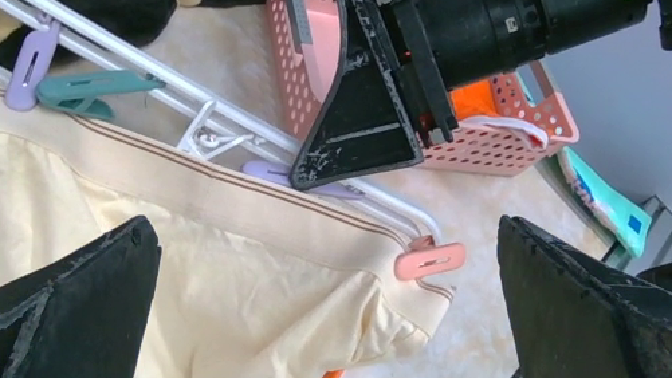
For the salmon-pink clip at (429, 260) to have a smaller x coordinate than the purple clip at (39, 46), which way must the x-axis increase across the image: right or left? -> left
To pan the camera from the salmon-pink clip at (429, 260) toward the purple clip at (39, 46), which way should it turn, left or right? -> left
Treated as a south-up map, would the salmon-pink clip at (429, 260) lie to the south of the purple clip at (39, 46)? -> no
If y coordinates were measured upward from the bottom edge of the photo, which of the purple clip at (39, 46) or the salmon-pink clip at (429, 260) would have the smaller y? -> the salmon-pink clip
